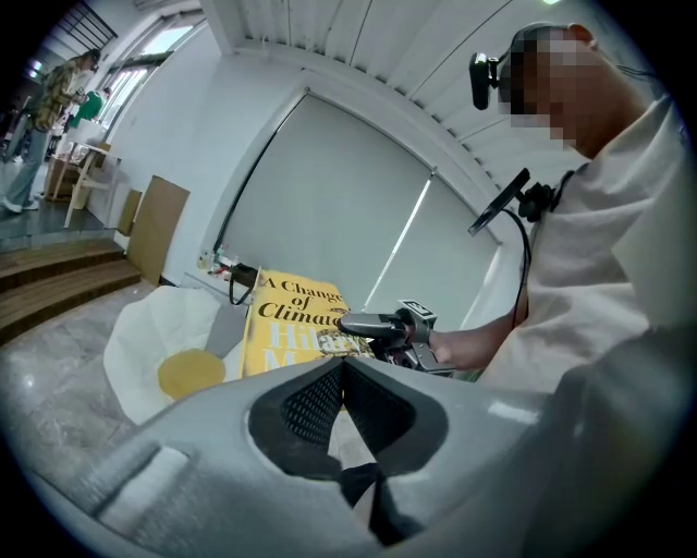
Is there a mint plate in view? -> No
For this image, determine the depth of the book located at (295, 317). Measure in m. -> Approx. 0.2 m
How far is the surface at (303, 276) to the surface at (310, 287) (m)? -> Approx. 1.4 m
